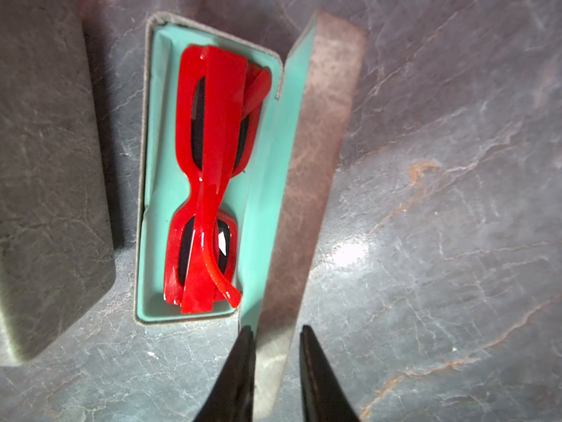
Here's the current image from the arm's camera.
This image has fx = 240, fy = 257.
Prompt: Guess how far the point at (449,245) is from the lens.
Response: It's 6.5 in away.

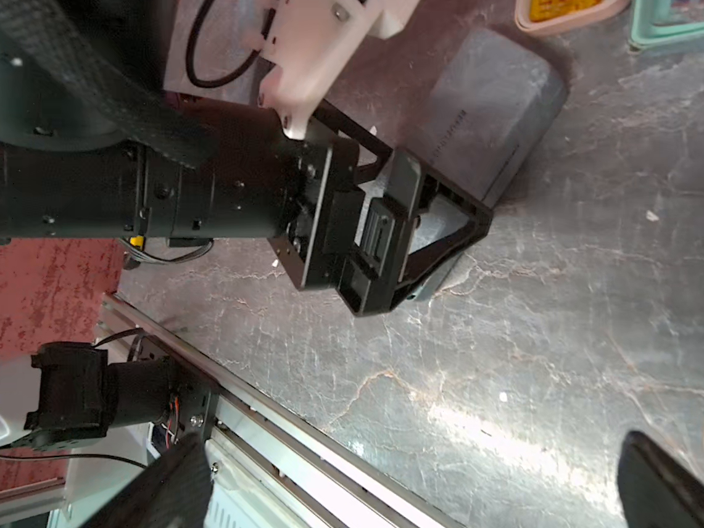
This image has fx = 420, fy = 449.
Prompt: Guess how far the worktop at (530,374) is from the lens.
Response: It's 9.2 in away.

